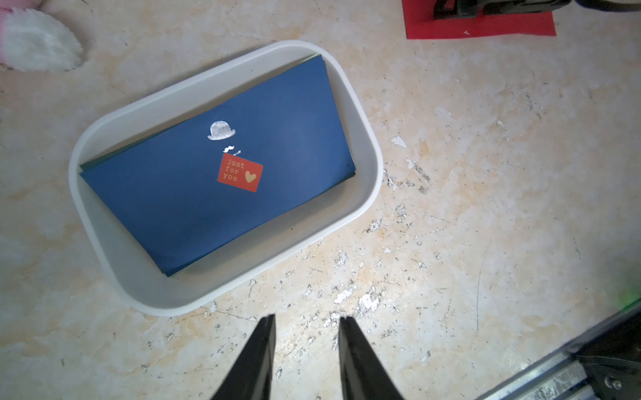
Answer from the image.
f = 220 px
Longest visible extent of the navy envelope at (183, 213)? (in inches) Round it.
8 inches
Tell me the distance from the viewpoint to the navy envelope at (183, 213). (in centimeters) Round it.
20 centimeters
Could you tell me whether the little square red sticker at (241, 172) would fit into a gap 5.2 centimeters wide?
yes
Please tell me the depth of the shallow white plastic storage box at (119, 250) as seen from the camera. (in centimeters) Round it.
18 centimeters
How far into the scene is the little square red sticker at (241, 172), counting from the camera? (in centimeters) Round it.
21 centimeters
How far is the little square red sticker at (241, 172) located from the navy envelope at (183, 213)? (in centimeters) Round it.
6 centimeters
